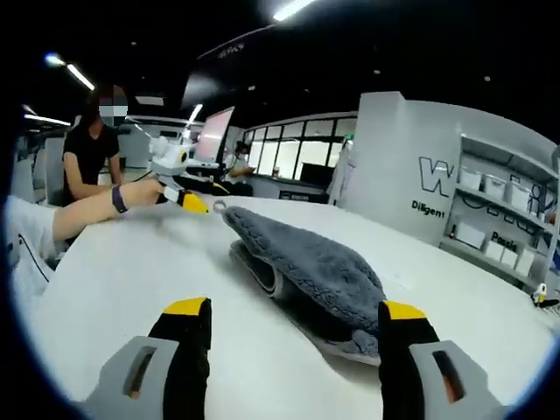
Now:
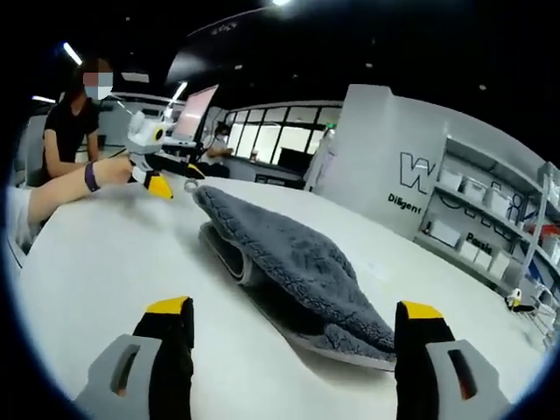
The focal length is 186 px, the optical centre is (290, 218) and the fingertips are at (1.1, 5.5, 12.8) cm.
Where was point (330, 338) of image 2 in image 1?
[357, 343]
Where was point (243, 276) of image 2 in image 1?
[275, 290]
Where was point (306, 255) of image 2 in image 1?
[333, 268]
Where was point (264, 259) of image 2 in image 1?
[294, 272]
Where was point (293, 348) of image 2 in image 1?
[322, 354]
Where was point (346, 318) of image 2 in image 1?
[371, 323]
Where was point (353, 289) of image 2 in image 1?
[378, 297]
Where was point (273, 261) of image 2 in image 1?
[302, 274]
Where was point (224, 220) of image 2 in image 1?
[254, 238]
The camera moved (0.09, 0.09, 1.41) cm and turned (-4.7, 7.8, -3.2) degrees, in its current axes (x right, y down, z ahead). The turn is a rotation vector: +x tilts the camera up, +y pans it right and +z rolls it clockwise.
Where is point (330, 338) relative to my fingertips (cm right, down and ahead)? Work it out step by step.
Match in image 1: (357, 343)
Lens distortion: too large to triangulate
Depth ≈ 13.0 cm
Right of the camera ≈ 3.4 cm
Down from the camera ≈ 10.1 cm
Offset = (right, down, depth) - fingertips = (3.4, 10.1, 13.0) - (1.1, 5.5, 12.8) = (2.3, 4.6, 0.2) cm
Is that point where the fingertips would close? no
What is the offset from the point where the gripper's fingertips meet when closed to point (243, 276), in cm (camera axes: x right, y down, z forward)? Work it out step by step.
Match in image 1: (275, 290)
Lens distortion: small
With the camera's turn undone = (275, 290) rotated by (4.7, -7.8, 3.2) degrees = (246, 273)
Disparity in x = 246 - 243 = 3 px, too small to triangulate
Depth ≈ 19.4 cm
Right of the camera ≈ -5.2 cm
Down from the camera ≈ 6.5 cm
Offset = (right, down, depth) - fingertips = (-5.2, 6.5, 19.4) - (1.1, 5.5, 12.8) = (-6.3, 1.0, 6.6) cm
Is that point where the fingertips would close? no
